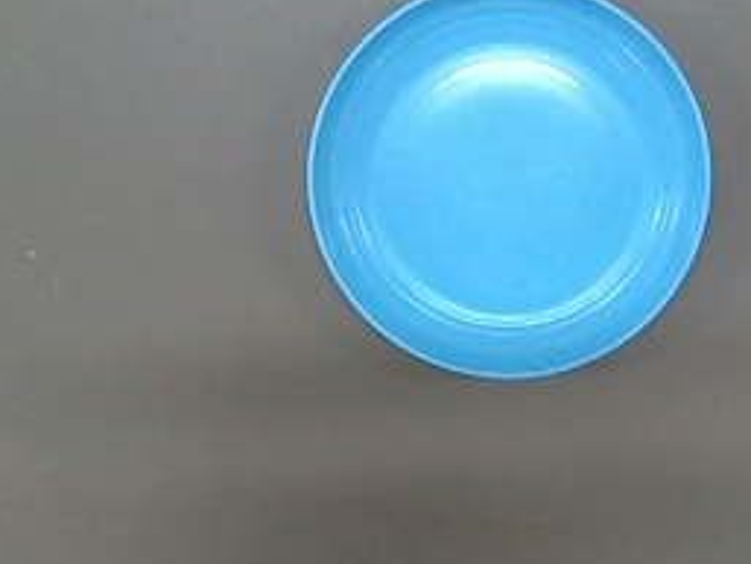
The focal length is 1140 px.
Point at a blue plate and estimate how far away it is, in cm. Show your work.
Position in the image: (509, 144)
Edges: (311, 176), (708, 176)
Span in pixels = 708 - 311 = 397 px
Physical span ~ 19.5 cm
Distance = focal length * physical span / span in pixels = 1140 * 19.5 / 397 = 56.0 cm
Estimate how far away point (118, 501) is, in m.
0.605
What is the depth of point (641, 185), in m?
0.570
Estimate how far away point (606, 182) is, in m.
0.571
